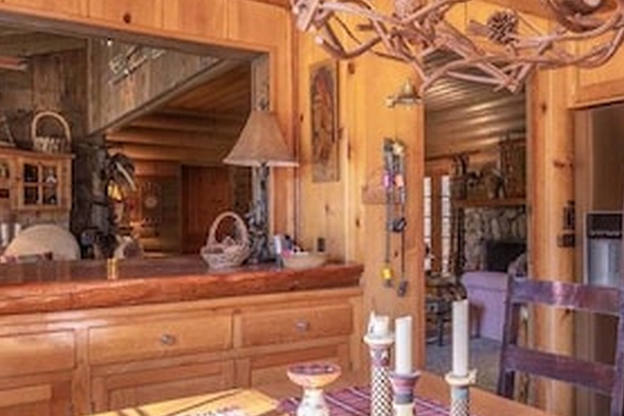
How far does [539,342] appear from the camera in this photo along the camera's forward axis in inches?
137

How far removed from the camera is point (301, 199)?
3402mm

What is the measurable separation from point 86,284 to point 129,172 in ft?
21.7

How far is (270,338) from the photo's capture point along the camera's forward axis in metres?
2.81

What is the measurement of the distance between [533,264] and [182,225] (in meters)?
7.28

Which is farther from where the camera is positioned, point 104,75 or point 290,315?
point 104,75

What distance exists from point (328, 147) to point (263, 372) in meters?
1.05

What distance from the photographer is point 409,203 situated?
3057mm

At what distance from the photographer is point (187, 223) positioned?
33.2 ft

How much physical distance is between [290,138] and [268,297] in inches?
35.1

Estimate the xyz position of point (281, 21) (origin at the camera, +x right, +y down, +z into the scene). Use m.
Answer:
(-0.13, -0.90, 3.30)

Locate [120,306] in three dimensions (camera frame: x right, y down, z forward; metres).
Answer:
(-0.66, 0.36, 2.56)

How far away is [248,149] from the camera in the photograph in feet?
9.97

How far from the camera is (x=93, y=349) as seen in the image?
8.26 feet

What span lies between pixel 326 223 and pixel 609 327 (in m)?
1.45

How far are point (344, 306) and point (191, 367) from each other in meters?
0.69

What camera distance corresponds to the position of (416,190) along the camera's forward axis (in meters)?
3.08

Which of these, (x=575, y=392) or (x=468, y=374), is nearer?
(x=468, y=374)

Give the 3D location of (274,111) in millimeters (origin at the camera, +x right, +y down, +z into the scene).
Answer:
(-157, -463, 3303)

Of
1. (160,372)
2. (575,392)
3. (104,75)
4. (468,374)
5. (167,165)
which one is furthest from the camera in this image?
(167,165)

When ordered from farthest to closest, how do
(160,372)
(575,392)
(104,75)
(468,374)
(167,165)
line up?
1. (167,165)
2. (104,75)
3. (575,392)
4. (160,372)
5. (468,374)

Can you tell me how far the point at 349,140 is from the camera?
121 inches

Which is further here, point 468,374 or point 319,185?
point 319,185
